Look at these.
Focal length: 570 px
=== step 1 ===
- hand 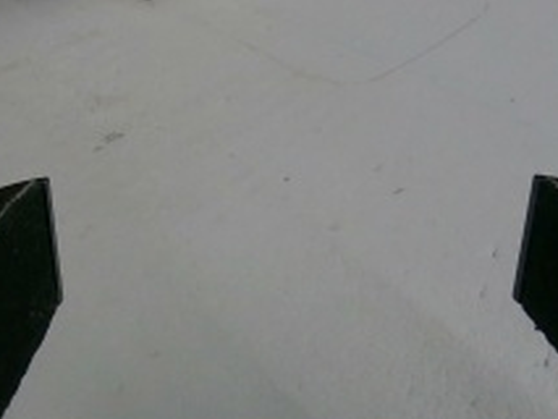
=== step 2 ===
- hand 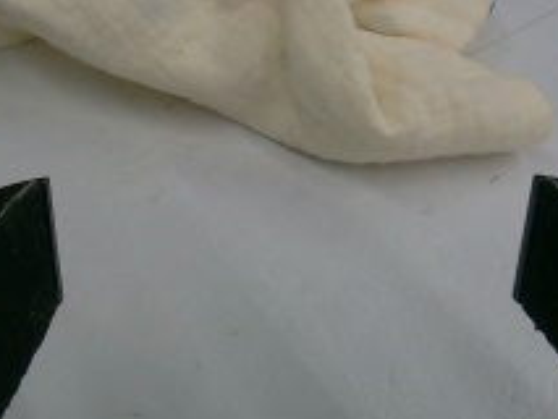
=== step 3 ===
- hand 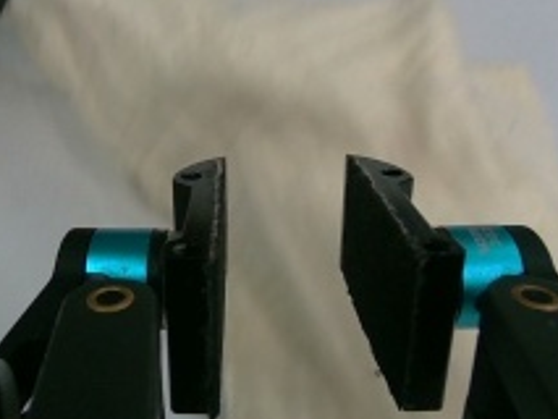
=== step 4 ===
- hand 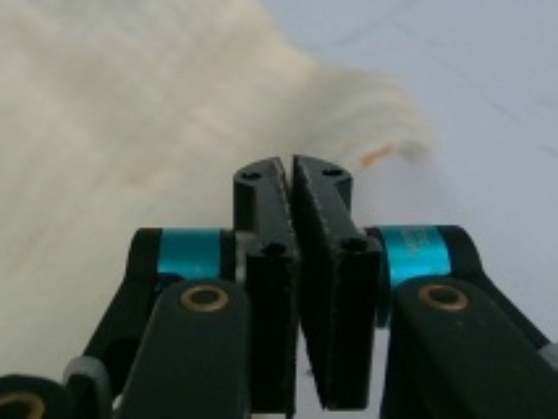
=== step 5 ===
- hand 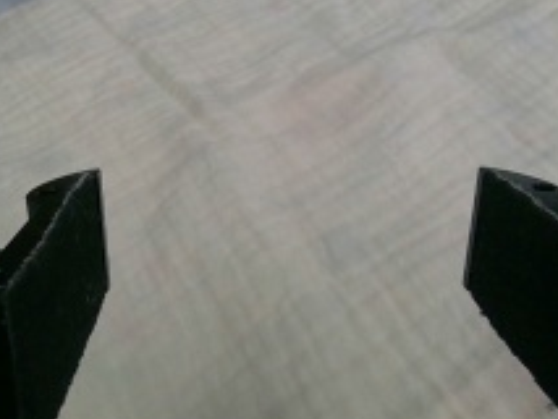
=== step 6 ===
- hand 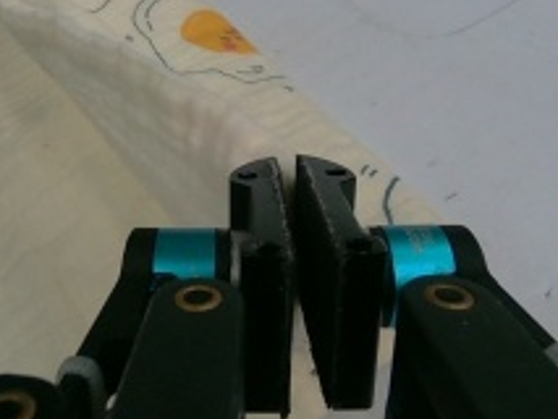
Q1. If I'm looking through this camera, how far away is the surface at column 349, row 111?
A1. 224 millimeters

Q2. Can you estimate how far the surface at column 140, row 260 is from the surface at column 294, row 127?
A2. 140 millimeters

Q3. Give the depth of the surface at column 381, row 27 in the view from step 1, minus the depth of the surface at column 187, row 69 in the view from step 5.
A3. 80 millimeters

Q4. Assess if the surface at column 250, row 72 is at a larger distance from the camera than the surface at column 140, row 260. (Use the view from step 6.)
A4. Yes

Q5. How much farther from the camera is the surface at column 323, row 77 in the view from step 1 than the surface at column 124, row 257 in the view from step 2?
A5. 108 millimeters

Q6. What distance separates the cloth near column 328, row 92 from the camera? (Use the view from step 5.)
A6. 230 millimeters

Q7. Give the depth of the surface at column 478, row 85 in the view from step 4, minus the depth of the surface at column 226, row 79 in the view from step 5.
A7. -57 millimeters

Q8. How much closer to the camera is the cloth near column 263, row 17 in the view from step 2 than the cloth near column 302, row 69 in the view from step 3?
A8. 46 millimeters

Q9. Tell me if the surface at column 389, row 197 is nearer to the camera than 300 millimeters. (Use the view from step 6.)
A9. Yes

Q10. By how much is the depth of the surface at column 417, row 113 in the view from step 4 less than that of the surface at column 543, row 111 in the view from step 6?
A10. 40 millimeters

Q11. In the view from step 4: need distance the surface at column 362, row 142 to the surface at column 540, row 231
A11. 54 millimeters

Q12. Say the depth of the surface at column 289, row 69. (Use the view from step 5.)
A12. 240 millimeters

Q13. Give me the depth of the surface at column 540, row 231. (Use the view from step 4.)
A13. 164 millimeters

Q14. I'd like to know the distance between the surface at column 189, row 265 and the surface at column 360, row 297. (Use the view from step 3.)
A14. 41 millimeters

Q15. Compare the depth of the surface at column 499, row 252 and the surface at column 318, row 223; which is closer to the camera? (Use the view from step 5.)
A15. The surface at column 499, row 252

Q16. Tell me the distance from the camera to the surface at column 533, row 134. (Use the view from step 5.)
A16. 208 millimeters

